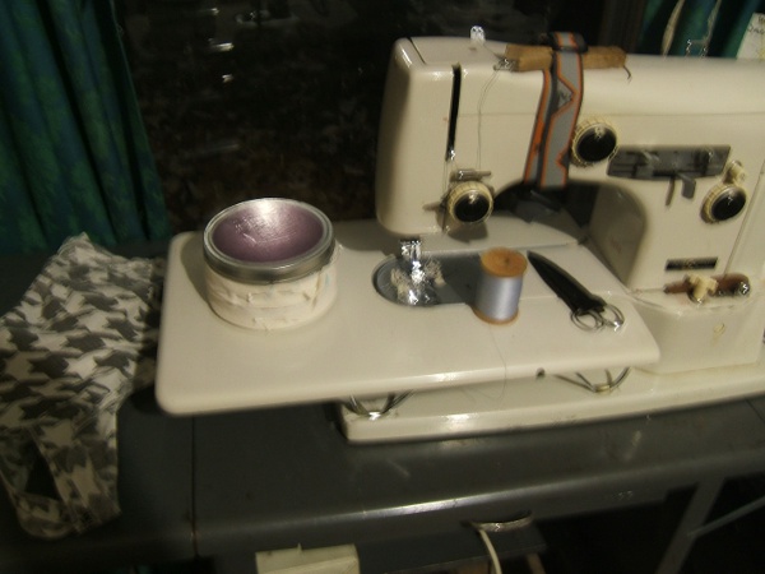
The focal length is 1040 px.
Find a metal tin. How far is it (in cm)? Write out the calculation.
Location: (270, 264)
Edges: (205, 263), (335, 265)
Apparent size = √((335 − 205)² + (265 − 263)²) = 130 px
Real size ≈ 9.4 cm
Distance = focal length × real size / apparent size = 1040 × 9.4 / 130 = 75.2 cm
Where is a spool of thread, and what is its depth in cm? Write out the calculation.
Location: (499, 285)
Edges: (492, 322), (506, 249)
Apparent size = √((506 − 492)² + (322 − 249)²) = 74 px
Real size ≈ 5.4 cm
Distance = focal length × real size / apparent size = 1040 × 5.4 / 74 = 75.9 cm
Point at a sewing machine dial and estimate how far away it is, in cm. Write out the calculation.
Location: (726, 197)
Edges: (710, 222), (741, 166)
Apparent size = √((741 − 710)² + (222 − 166)²) = 64 px
Real size ≈ 4.7 cm
Distance = focal length × real size / apparent size = 1040 × 4.7 / 64 = 76.4 cm
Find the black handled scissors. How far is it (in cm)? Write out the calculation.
Location: (576, 297)
Edges: (528, 255), (615, 329)
Apparent size = √((615 − 528)² + (329 − 255)²) = 114 px
Real size ≈ 8.5 cm
Distance = focal length × real size / apparent size = 1040 × 8.5 / 114 = 77.5 cm
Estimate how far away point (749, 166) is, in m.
0.759
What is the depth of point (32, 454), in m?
0.735
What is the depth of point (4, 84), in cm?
85.0
